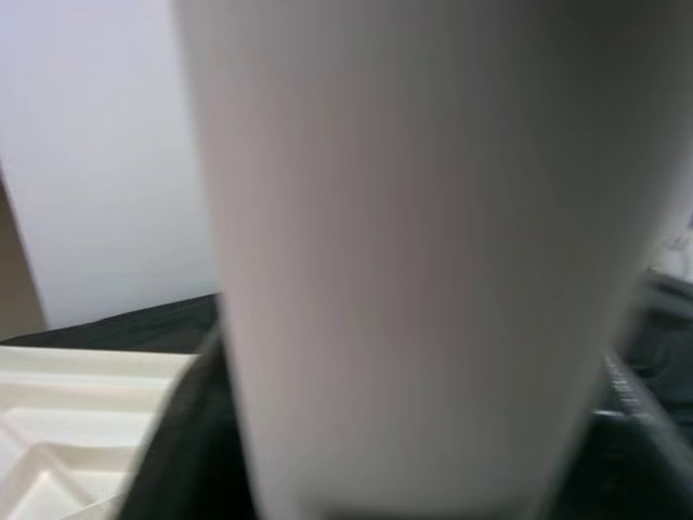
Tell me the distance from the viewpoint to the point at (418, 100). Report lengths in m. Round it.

0.04m.

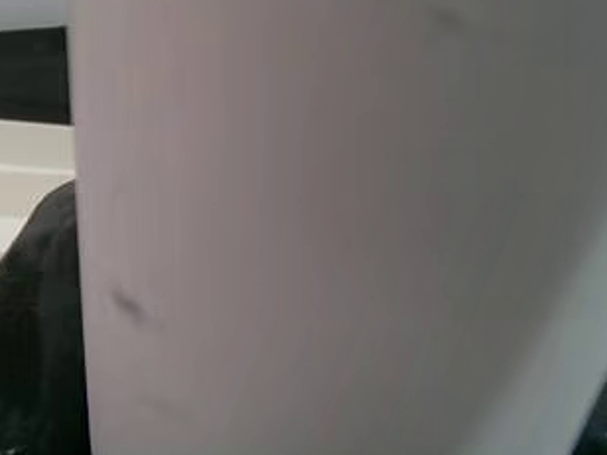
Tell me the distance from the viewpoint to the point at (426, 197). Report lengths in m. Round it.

0.06m.

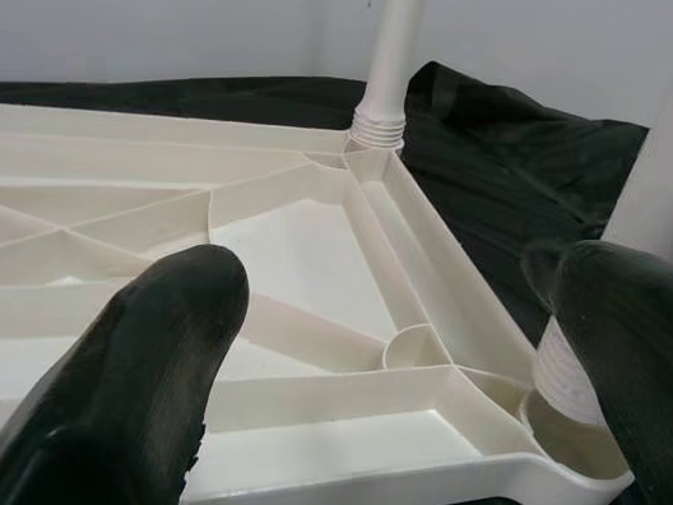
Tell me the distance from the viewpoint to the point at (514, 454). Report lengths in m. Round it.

0.21m.

